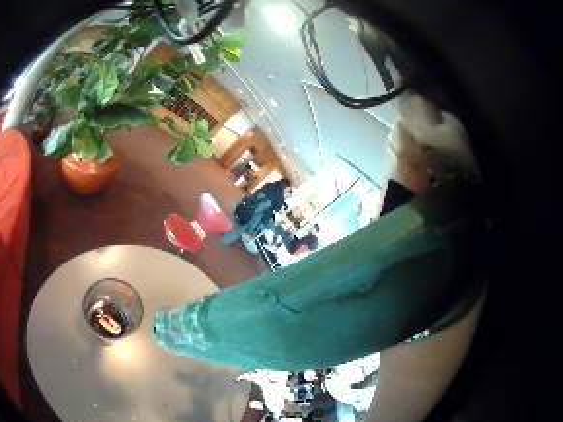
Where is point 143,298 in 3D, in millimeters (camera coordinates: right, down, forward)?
(-453, 289, 279)

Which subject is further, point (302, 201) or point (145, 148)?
point (302, 201)

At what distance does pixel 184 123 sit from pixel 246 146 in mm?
2761

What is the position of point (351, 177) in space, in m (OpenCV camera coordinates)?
(1.899, -0.917, 3.974)

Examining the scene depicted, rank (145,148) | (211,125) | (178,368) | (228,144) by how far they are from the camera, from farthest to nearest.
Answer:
(228,144), (211,125), (145,148), (178,368)

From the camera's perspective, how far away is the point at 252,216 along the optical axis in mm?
2514

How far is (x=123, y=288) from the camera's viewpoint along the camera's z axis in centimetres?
13.7

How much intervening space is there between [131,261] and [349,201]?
4.52 m

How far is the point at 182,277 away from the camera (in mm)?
499

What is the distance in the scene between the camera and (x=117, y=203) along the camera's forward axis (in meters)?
0.99

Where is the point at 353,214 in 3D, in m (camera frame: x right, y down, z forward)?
(2.040, 0.041, 4.166)

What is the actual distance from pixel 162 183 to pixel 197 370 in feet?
9.14

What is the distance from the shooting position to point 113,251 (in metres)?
0.28

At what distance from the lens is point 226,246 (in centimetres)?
247.0

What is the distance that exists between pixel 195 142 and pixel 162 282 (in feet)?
5.57

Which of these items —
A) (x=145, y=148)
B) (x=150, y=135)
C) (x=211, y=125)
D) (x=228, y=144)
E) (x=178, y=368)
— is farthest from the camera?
(x=228, y=144)

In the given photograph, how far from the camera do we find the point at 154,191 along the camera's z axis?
1722 millimetres

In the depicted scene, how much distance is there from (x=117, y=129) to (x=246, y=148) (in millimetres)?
5685

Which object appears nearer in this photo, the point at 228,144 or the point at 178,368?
the point at 178,368

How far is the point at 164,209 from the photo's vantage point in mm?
1666

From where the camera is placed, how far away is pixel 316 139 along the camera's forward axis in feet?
12.98

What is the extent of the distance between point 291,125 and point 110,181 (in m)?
4.62

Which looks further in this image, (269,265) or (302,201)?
(302,201)
